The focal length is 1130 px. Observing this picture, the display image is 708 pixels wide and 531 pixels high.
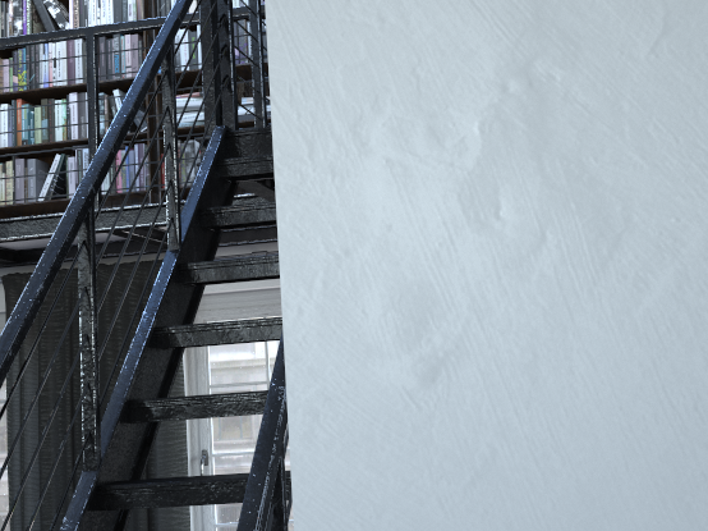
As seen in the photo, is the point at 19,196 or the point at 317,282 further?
the point at 19,196

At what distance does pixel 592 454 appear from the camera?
2.81 ft

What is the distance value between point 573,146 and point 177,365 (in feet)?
7.30

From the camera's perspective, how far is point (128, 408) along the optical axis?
2.70 metres

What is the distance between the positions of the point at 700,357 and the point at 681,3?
0.28m

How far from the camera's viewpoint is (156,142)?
571 centimetres

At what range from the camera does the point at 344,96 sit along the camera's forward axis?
0.92 meters

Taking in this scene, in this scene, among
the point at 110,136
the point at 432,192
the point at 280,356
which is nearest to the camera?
the point at 432,192

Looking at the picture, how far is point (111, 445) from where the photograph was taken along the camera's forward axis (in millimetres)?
2596

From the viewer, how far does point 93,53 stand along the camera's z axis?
5010 mm

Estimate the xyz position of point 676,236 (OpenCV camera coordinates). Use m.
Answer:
(0.25, -0.02, 0.86)

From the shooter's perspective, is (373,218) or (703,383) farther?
(373,218)

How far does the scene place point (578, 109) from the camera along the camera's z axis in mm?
880

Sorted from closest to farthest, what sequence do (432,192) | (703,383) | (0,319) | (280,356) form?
(703,383), (432,192), (280,356), (0,319)

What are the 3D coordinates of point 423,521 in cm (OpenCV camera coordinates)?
(5, 19, 88)

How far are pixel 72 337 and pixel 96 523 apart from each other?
3.44 m

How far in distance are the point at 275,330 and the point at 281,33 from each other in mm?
1940

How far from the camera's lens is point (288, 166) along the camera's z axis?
0.93 m

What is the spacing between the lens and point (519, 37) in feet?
2.93

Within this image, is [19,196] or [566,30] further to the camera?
[19,196]

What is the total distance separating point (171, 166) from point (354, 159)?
2246 mm

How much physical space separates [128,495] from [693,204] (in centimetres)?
188

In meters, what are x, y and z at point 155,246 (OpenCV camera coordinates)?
(-1.01, -0.10, 5.81)
